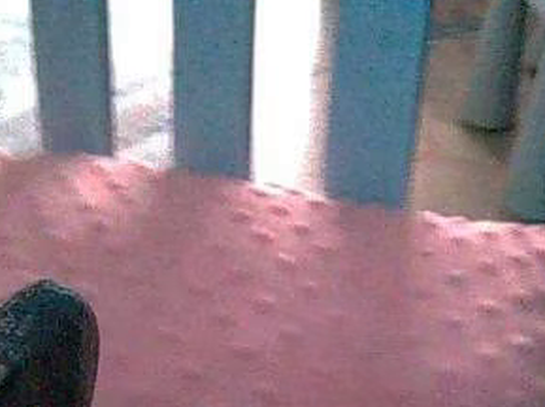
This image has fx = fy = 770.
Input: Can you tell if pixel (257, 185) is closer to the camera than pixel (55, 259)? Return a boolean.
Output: false
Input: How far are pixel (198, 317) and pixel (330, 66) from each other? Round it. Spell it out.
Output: seventeen centimetres
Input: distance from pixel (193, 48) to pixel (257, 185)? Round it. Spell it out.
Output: nine centimetres
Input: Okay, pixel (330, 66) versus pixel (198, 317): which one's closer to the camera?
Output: pixel (198, 317)
